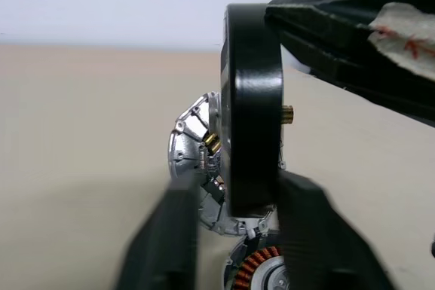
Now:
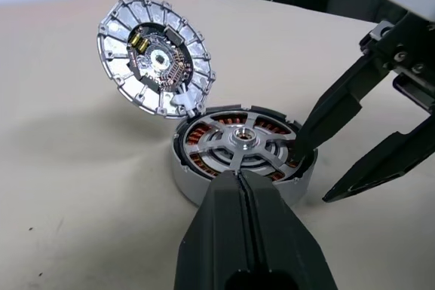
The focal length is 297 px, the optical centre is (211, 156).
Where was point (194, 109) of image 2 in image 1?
[255, 229]
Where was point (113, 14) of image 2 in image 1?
[194, 110]
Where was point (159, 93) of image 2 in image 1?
[221, 204]
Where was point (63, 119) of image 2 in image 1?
[111, 191]
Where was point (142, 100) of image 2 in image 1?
[201, 212]
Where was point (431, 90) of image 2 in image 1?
out of view
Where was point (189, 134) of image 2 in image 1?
[244, 262]
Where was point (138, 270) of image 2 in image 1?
out of view
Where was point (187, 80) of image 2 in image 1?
hidden
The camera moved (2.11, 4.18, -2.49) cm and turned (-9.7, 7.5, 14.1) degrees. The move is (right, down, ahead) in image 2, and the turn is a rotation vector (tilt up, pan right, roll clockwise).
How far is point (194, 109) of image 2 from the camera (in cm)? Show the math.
In image 1: (255, 229)
Lens distortion: small
Without the rotation = (255, 229) rotated by (9.7, -7.5, -14.1) degrees = (225, 169)
Parallax in y = 169 - 109 = 60 px
Pixels from centre = 169 - 156 = 13 px
Depth = (focal length * move down - pixels from centre * move ahead) / parallax = (297 * 4.18 - 13 * (-2.49)) / 60 = (1241.46 - (-32.37)) / 60 = 1273.83 / 60 = 21.2 cm
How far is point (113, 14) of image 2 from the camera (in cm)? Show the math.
In image 1: (194, 110)
Lens distortion: small
Without the rotation = (194, 110) rotated by (9.7, -7.5, -14.1) degrees = (135, 67)
Parallax in y = 67 - 14 = 53 px
Pixels from centre = 67 - 156 = -89 px
Depth = (focal length * move down - pixels from centre * move ahead) / parallax = (297 * 4.18 - (-89) * (-2.49)) / 53 = (1241.46 - 221.61) / 53 = 1019.85 / 53 = 19.2 cm
